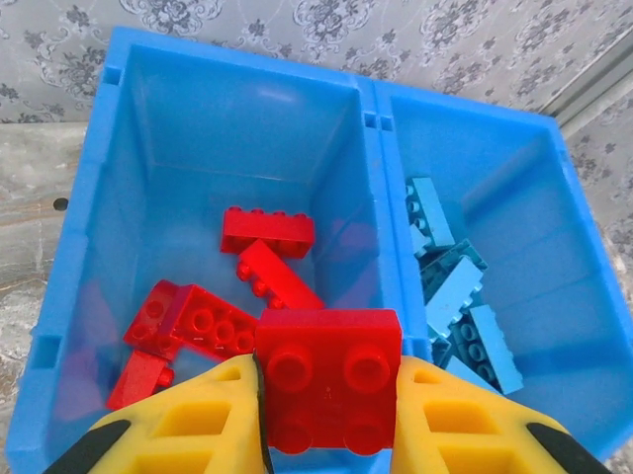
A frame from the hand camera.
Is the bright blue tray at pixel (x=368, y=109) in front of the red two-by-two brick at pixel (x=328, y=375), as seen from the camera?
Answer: no
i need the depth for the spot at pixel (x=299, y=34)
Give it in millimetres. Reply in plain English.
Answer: The z-distance from the camera to the spot at pixel (x=299, y=34) is 302 millimetres.
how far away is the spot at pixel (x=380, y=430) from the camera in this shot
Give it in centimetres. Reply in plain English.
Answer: In camera coordinates, the spot at pixel (x=380, y=430) has a depth of 8.3 centimetres.
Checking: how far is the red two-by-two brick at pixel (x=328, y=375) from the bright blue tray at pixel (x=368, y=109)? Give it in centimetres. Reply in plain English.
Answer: Straight-line distance, the red two-by-two brick at pixel (x=328, y=375) to the bright blue tray at pixel (x=368, y=109): 19.1 centimetres.
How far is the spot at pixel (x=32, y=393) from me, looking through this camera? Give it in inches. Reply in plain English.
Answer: From the lens, the spot at pixel (x=32, y=393) is about 5.2 inches away.
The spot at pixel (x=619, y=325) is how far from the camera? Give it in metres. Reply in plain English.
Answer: In this image, the depth of the spot at pixel (x=619, y=325) is roughly 0.228 metres.
